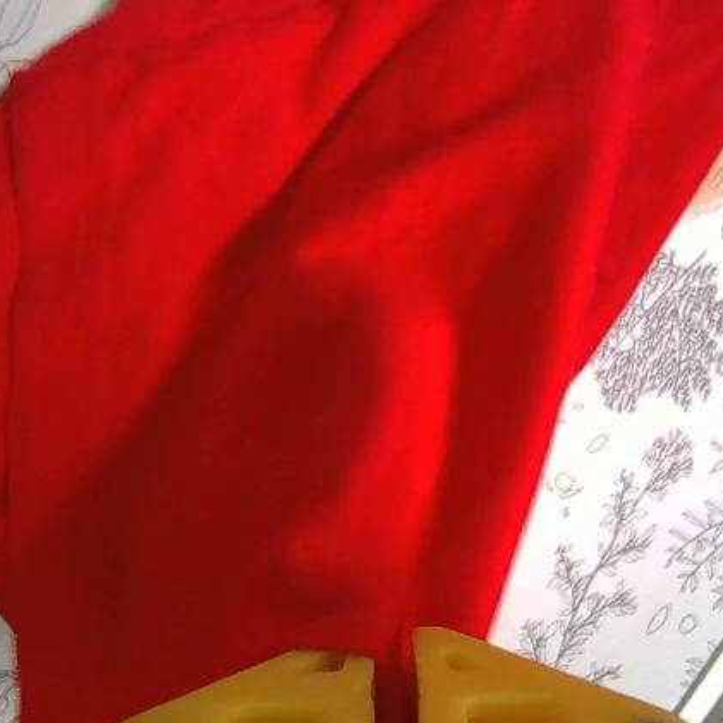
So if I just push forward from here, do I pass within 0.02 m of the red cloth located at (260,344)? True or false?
false

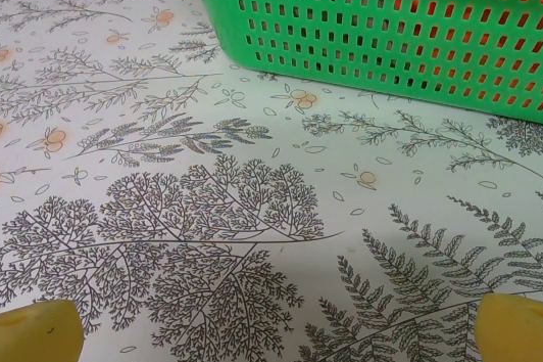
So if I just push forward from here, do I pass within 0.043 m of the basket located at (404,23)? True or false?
false

